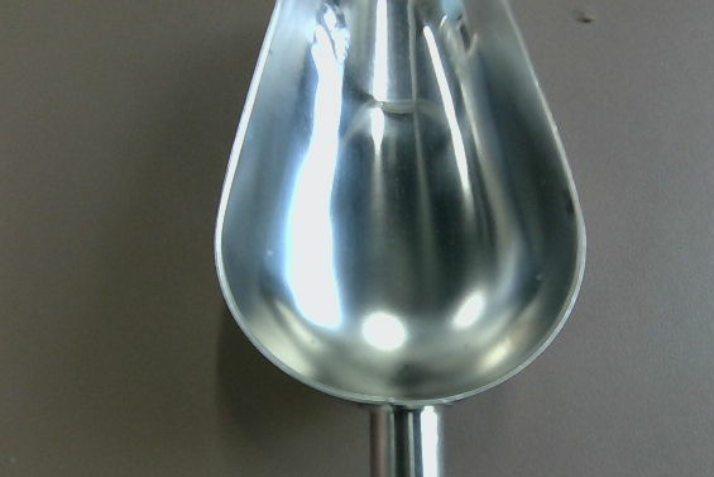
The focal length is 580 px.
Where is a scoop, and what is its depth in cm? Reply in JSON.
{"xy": [402, 241], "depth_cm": 17.0}
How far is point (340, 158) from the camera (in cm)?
17.4
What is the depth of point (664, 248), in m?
0.199
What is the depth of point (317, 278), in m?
0.159
